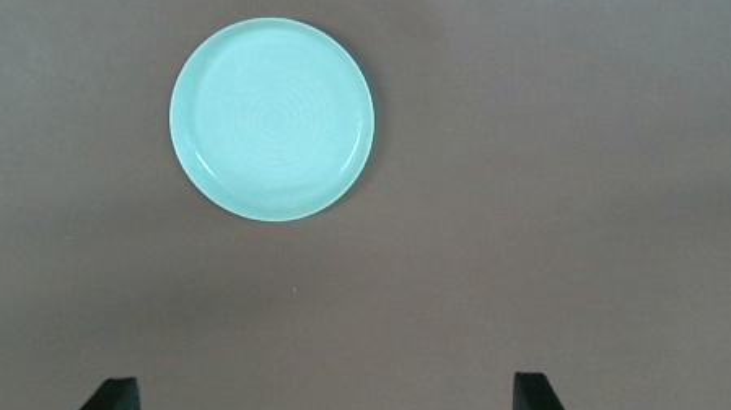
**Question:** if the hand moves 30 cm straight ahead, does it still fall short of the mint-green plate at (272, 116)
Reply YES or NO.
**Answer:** YES.

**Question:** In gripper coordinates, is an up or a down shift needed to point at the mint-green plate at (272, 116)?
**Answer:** Up.

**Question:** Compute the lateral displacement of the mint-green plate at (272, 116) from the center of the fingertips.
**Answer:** Left: 8.0 cm.

